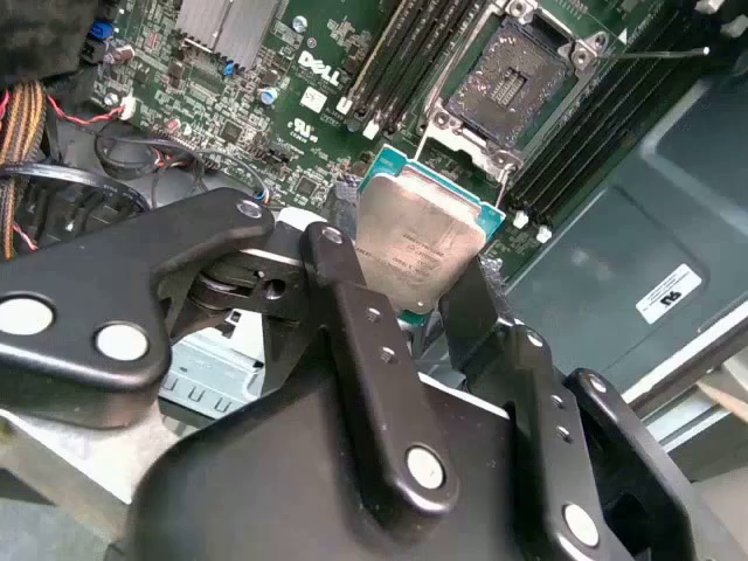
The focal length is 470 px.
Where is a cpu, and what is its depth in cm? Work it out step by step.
Location: (423, 241)
Endpoints: (356, 195), (462, 271)
Span in pixels = √((462 − 356)² + (271 − 195)²) = 130 px
Real span ≈ 4.1 cm
Depth = focal length × real span ÷ span in pixels = 470 × 4.1 ÷ 130 = 14.8 cm
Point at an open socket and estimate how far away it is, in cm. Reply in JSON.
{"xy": [508, 70], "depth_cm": 28.7}
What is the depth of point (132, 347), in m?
0.061
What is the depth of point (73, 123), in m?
0.280
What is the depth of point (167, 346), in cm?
6.4
